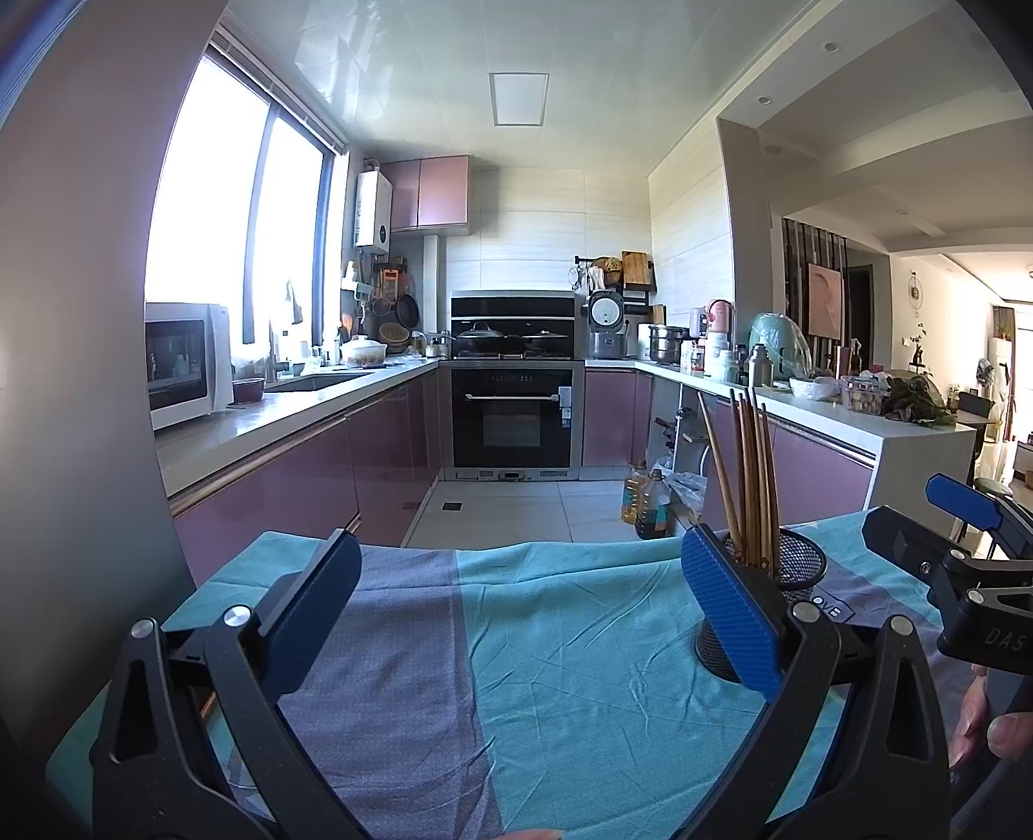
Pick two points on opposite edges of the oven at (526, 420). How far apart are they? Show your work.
Physical span ~ 81.9 cm
Edge pixels: (449, 420), (582, 420)
Apparent span = 582 - 449 = 133 px
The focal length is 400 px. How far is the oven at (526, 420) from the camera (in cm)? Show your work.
Distance = focal length * physical span / apparent span = 400 * 81.9 / 133 = 246.3 cm
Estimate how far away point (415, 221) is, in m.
2.418
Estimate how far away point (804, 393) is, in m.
1.001
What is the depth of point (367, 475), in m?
1.219
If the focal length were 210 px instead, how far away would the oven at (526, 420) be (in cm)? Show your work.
Distance = focal length * physical span / apparent span = 210 * 81.9 / 133 = 129.3 cm
